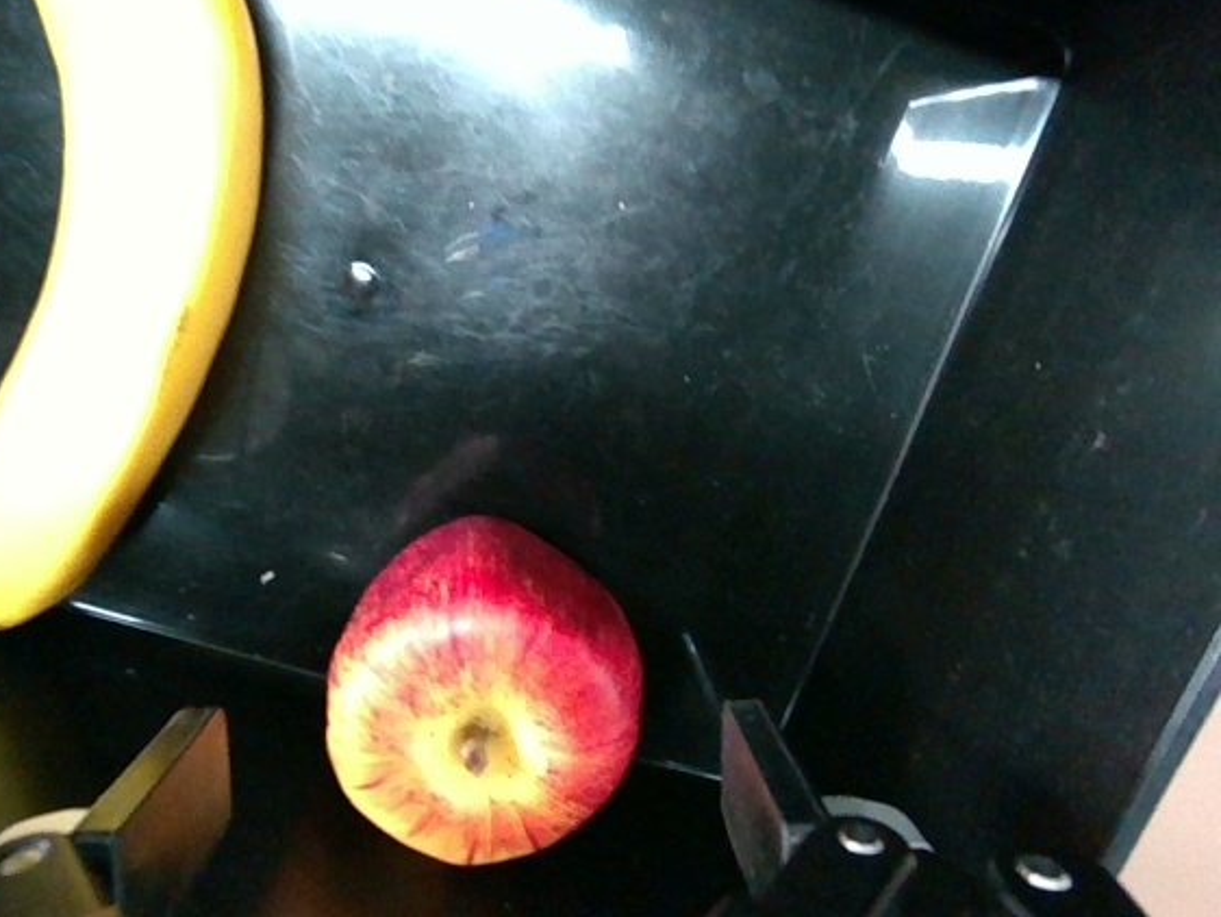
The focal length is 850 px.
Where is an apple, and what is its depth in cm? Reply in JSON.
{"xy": [485, 676], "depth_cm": 17.5}
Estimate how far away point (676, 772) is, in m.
0.248
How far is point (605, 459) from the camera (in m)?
0.226
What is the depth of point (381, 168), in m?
0.206
